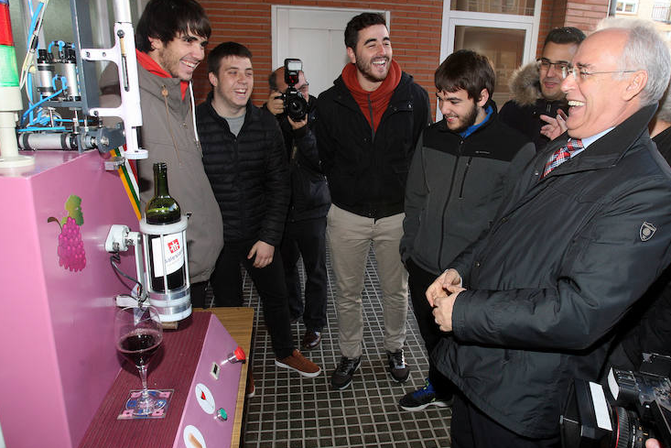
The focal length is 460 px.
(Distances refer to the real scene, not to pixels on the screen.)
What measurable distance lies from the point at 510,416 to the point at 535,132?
5.30ft

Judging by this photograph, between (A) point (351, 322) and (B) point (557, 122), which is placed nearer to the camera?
(B) point (557, 122)

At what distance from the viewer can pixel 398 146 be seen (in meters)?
2.28

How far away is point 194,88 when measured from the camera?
200 inches

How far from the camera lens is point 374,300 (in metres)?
3.45

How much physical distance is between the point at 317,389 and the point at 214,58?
5.70 feet

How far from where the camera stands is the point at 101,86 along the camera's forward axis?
1.54 m

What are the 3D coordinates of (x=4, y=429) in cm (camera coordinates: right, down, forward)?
(-65, 40, 94)

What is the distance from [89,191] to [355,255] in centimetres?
153

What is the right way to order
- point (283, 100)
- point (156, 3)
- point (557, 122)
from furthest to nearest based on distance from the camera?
point (283, 100) → point (557, 122) → point (156, 3)

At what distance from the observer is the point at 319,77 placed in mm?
5453

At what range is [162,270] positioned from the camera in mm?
1071

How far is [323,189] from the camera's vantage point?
271 centimetres

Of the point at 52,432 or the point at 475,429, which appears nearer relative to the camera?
the point at 52,432

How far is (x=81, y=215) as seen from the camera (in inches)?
39.5

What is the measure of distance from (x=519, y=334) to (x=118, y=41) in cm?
110

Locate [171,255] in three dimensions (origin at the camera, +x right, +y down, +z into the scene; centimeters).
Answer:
(-37, 7, 108)

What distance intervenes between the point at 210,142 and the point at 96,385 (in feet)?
3.91

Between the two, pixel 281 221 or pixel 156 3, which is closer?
pixel 156 3

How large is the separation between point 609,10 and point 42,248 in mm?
6370

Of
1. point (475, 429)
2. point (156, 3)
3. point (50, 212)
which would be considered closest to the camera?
point (50, 212)

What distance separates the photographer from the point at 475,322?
1114 millimetres

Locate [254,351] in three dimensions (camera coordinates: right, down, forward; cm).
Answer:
(-48, 76, 276)
